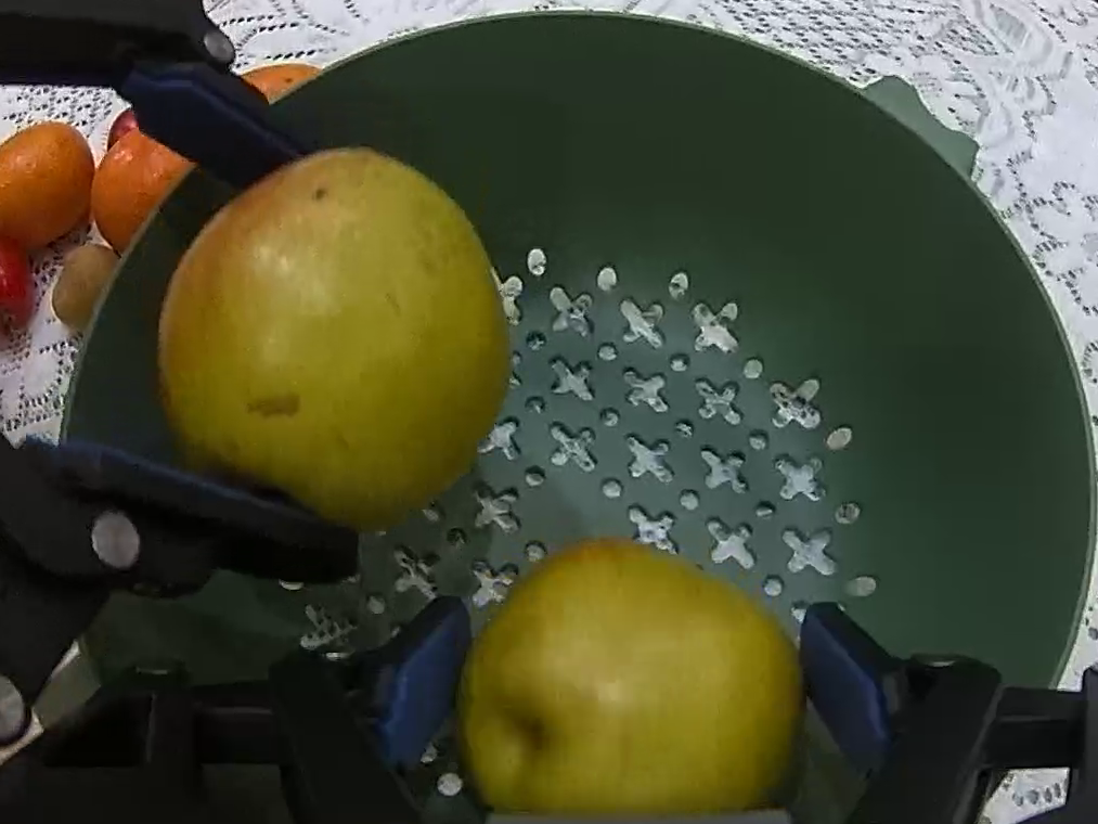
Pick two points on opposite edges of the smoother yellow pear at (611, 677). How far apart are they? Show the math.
Real span ≈ 5.4 cm
Edges: (462, 677), (800, 677)
Span in the image = 800 − 462 = 338 px
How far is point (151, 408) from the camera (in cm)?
14.6
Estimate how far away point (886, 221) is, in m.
0.182
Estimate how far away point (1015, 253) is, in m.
0.156
